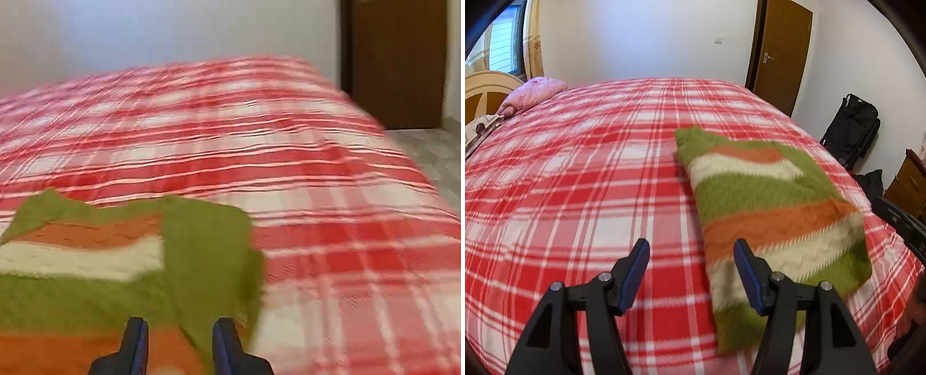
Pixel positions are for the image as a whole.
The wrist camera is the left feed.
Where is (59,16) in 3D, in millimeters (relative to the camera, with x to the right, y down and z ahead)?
(-1028, -1142, 1874)

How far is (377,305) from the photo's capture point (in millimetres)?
233

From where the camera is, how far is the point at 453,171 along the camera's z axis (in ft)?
5.688

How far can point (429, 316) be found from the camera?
0.724ft

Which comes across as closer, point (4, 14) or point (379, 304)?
point (379, 304)

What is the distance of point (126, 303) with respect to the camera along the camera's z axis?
0.197m

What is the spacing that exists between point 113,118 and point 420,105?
2.255 metres

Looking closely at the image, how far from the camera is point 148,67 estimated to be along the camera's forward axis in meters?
1.282

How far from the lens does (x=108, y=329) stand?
181mm

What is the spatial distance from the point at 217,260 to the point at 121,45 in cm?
214.0

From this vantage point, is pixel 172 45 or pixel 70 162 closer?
pixel 70 162

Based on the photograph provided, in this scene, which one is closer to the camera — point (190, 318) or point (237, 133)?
point (190, 318)

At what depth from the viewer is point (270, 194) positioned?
1.242 ft

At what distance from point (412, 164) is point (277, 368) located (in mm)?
375

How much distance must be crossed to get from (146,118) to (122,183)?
0.855 feet

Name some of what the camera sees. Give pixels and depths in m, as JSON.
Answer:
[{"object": "sweater", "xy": [89, 295], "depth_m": 0.202}]

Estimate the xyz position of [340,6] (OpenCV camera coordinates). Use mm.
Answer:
(737, -1170, 1984)

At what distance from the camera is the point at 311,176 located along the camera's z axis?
406 mm
